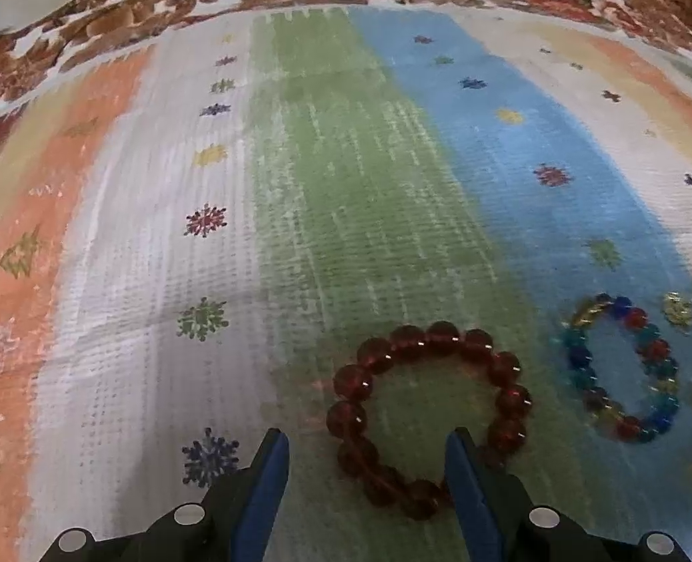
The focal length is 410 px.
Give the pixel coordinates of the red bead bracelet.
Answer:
(429, 417)

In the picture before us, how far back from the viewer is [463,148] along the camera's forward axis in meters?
0.227

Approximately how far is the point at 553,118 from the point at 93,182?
32.0 cm

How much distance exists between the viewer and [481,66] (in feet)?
1.015

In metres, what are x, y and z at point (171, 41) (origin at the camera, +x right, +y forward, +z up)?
(-0.205, 0.394, 0.291)

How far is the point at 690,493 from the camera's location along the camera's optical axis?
0.103 meters

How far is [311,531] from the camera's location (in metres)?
0.111

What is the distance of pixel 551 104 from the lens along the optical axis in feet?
0.884

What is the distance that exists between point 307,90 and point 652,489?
31.2cm

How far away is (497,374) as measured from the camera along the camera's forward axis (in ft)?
0.457

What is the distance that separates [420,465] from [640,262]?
157 mm

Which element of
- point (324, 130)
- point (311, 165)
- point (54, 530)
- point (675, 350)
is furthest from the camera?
point (324, 130)

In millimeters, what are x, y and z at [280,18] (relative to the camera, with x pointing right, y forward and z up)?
(-78, 401, 308)

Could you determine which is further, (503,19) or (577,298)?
(503,19)

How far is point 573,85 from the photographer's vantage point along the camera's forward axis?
11.77 inches

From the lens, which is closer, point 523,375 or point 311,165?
point 523,375

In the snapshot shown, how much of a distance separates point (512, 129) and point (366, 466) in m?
0.225

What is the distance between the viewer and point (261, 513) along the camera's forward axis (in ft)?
0.268
